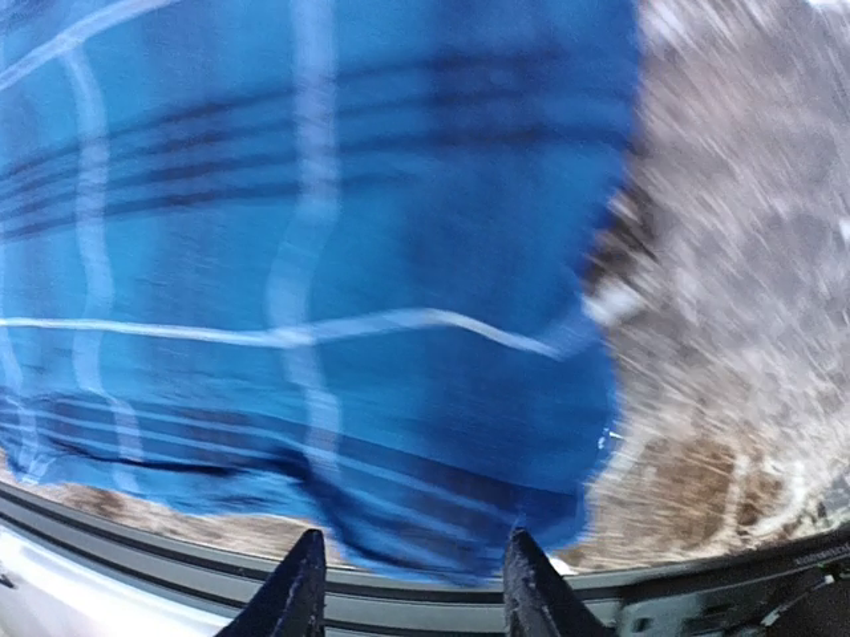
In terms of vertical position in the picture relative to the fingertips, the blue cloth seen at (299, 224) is further up.
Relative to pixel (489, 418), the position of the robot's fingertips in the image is lower.
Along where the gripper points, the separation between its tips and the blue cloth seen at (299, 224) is 7.1cm.
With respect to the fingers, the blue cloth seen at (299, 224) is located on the left.
